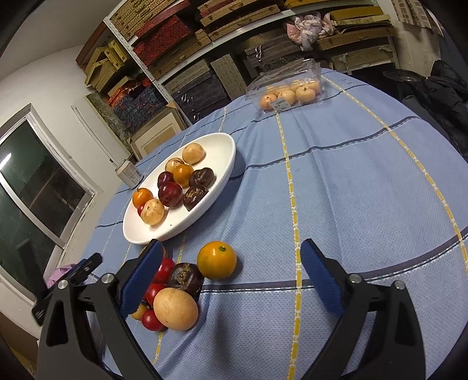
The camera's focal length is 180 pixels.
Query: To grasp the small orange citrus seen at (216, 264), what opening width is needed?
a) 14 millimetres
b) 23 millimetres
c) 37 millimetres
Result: c) 37 millimetres
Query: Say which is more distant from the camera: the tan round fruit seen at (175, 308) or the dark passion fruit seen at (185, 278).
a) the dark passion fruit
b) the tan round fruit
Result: a) the dark passion fruit
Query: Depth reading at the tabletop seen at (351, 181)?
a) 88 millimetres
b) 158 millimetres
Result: b) 158 millimetres
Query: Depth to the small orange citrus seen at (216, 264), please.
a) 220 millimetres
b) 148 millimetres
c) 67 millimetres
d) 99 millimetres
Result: b) 148 millimetres
